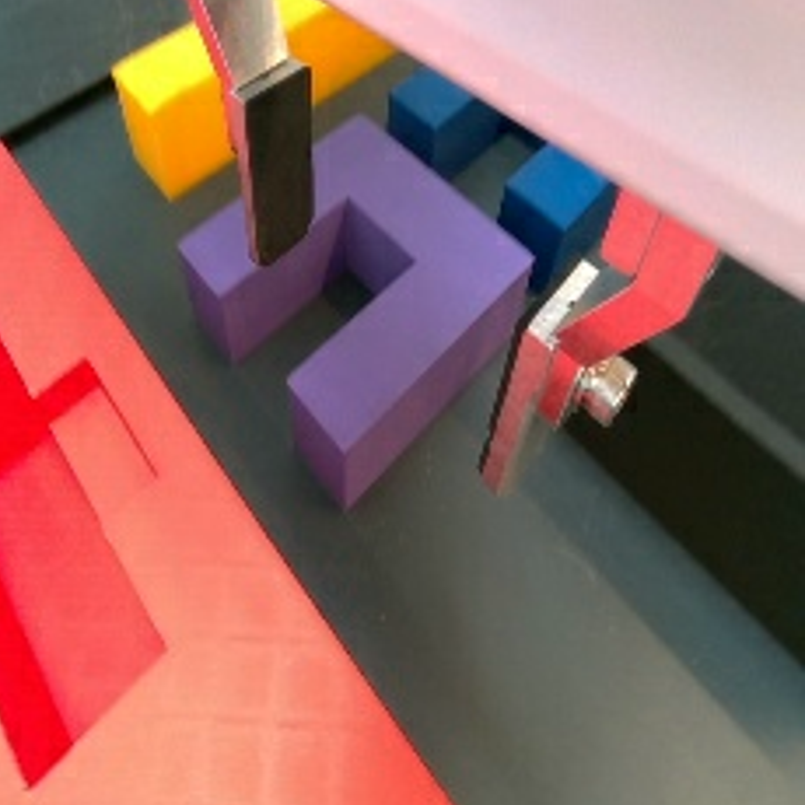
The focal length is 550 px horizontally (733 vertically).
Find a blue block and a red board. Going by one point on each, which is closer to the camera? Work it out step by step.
Blue block: at (554, 204), depth ~ 22.3 cm
Red board: at (180, 635), depth ~ 12.5 cm
Compare the depths: 12.5 < 22.3
Closer to the camera: red board
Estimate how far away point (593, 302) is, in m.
0.105
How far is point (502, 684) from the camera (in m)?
0.172
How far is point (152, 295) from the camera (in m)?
0.244
